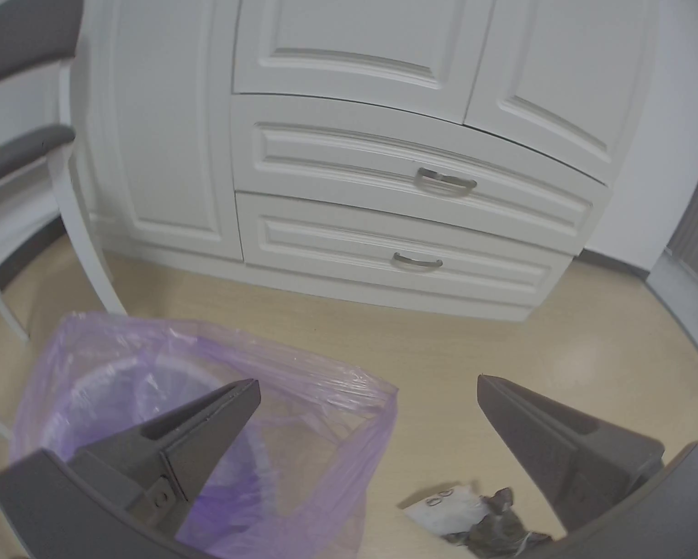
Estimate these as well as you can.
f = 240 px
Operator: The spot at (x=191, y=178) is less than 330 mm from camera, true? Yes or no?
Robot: no
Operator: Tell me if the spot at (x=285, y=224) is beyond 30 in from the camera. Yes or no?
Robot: no
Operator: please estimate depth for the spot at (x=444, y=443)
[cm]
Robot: ~36.5 cm
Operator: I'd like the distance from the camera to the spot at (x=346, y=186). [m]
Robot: ~0.409 m
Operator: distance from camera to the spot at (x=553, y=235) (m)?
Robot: ~0.409 m
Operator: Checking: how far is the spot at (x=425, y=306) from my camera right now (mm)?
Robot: ~602 mm
